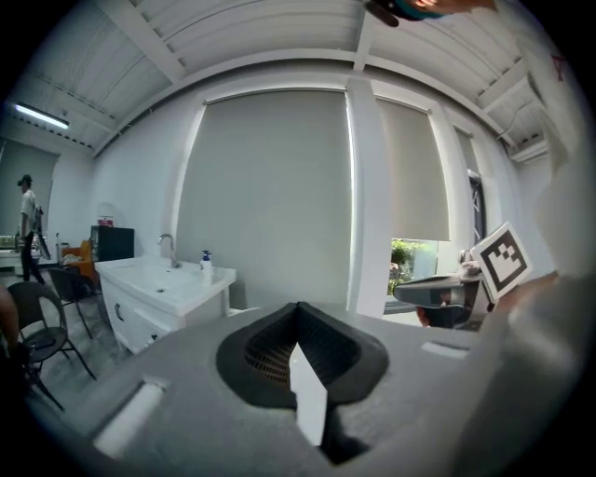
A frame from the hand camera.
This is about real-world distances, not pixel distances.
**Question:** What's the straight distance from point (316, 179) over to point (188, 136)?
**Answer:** It comes to 52.8 in.

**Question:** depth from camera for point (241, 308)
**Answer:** That's 39.9 in.

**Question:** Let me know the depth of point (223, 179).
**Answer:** Looks like 41.0 in.

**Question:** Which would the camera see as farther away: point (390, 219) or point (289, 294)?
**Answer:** Point (289, 294) sits farther back.

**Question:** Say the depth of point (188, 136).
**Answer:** Looks like 39.8 in.

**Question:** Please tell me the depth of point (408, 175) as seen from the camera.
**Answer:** About 37.0 in.

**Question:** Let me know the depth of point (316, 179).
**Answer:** Looks like 39.2 in.

